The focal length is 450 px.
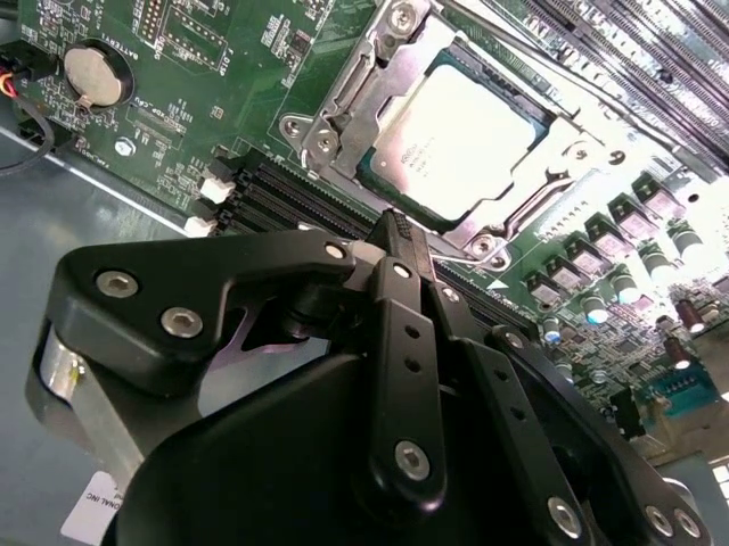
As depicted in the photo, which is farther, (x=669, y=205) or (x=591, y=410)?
(x=669, y=205)

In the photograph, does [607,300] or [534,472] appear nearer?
[534,472]

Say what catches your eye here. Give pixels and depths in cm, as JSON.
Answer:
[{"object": "cpu", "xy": [456, 141], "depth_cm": 14.6}]

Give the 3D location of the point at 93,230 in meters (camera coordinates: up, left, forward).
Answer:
(0.015, 0.102, 0.169)

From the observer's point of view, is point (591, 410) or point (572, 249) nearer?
point (591, 410)

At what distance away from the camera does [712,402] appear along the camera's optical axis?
195 millimetres

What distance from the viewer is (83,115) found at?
172mm

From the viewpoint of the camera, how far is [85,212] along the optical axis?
172 millimetres

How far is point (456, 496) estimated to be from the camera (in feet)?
0.23

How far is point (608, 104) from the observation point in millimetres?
137

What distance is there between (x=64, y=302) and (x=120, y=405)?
0.060 feet

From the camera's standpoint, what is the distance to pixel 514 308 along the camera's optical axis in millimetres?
197

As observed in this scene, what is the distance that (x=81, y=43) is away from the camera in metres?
0.15

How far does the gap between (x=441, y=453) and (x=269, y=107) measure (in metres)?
0.13

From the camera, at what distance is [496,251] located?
17.4 centimetres

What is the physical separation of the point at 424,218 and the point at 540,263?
0.05 m

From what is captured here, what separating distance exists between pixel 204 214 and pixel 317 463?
12.6cm

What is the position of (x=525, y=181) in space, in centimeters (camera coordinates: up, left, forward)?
(3.0, -5.5, 15.3)
